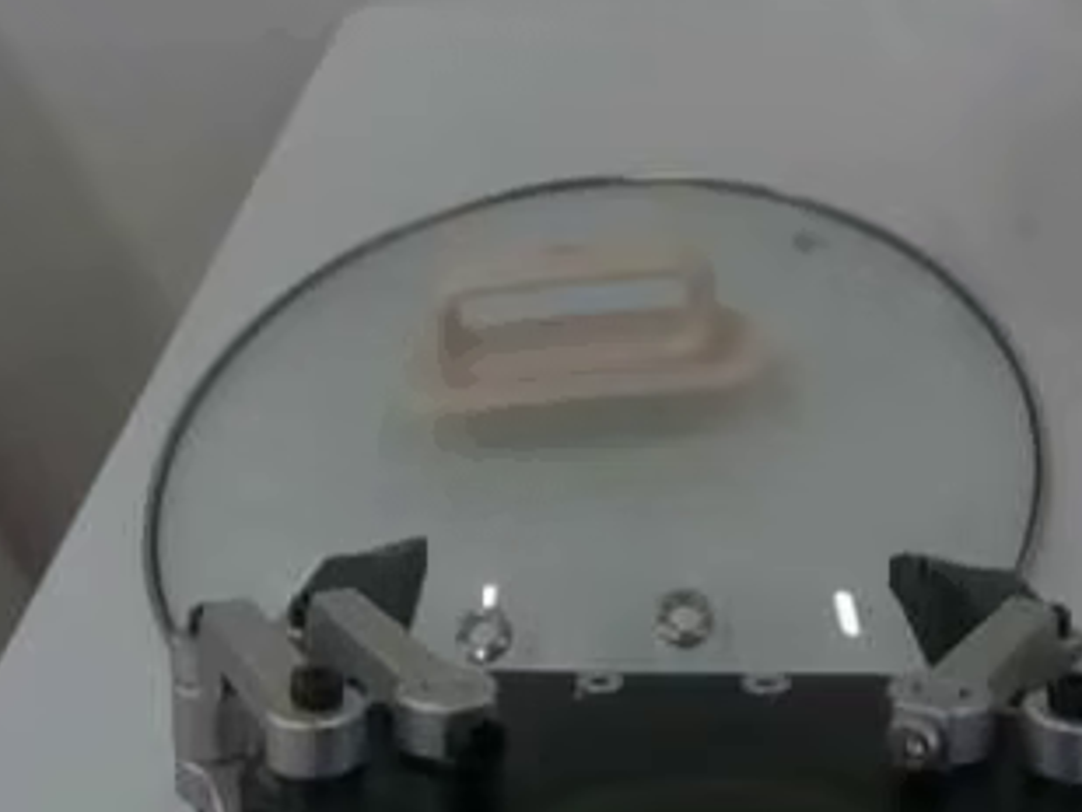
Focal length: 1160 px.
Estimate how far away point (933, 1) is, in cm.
60.5
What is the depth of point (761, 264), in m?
0.433
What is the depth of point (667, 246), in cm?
34.3
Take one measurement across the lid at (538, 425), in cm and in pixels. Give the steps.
Real size: about 28.4 cm
Edges: (176, 425), (1038, 425)
Apparent size = 1038 - 176 = 862 px
